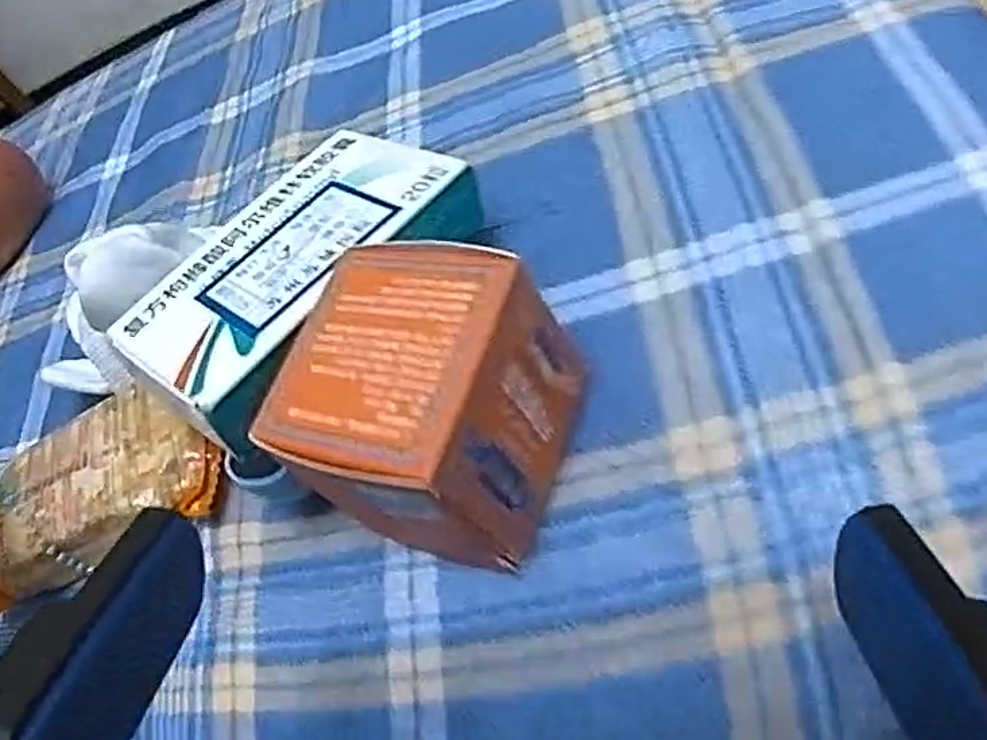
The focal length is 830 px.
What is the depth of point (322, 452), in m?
0.14
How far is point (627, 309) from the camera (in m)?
0.19
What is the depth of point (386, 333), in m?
0.15
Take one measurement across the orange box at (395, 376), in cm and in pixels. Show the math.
Physical size ≈ 6.0 cm
Edge pixels: (296, 339), (570, 441)
Apparent size = √((570 − 296)² + (441 − 339)²) = 292 px
